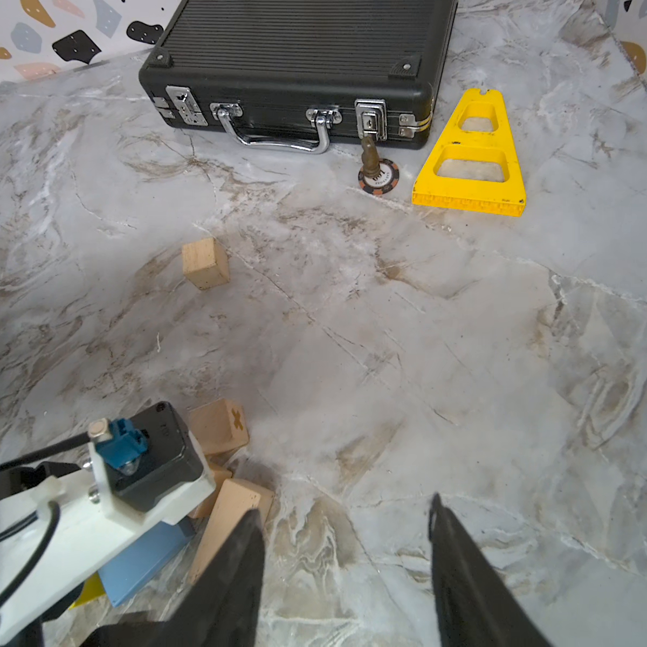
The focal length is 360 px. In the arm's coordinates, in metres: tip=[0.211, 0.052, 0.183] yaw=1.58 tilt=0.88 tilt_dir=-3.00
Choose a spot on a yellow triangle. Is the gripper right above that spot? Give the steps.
Yellow triangle: at (470, 163)
Where the gripper would land: (389, 502)
Gap right in the image ≈ 0.087 m
Gap up in the image ≈ 0.272 m
Image right, in the arm's axes = (cos(yaw), sin(yaw)) = (cos(1.58), sin(1.58)) = (-0.009, 1.000)
Image up, in the arm's axes = (-sin(yaw), cos(yaw)) = (-1.000, -0.009)
Move = gap right × image right + gap up × image up = 0.087 × (-0.009, 1.000) + 0.272 × (-1.000, -0.009) = (-0.273, 0.085) m
New position = tip + move = (0.211, 0.052) + (-0.273, 0.085) = (-0.062, 0.137) m
Distance to move = √((-0.273)² + 0.085²) = 0.286 m
Lined up (within 0.02 m)? 0.286 ≥ 0.02, so no
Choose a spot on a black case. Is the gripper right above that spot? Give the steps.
Black case: at (287, 51)
Where the gripper would land: (389, 502)
Gap right in the image ≈ -0.080 m
Gap up in the image ≈ 0.365 m
Image right, in the arm's axes = (cos(yaw), sin(yaw)) = (cos(1.58), sin(1.58)) = (-0.009, 1.000)
Image up, in the arm's axes = (-sin(yaw), cos(yaw)) = (-1.000, -0.009)
Move = gap right × image right + gap up × image up = -0.080 × (-0.009, 1.000) + 0.365 × (-1.000, -0.009) = (-0.364, -0.083) m
New position = tip + move = (0.211, 0.052) + (-0.364, -0.083) = (-0.153, -0.031) m
Distance to move = √((-0.364)² + (-0.083)²) = 0.373 m
Lined up (within 0.02 m)? 0.373 ≥ 0.02, so no
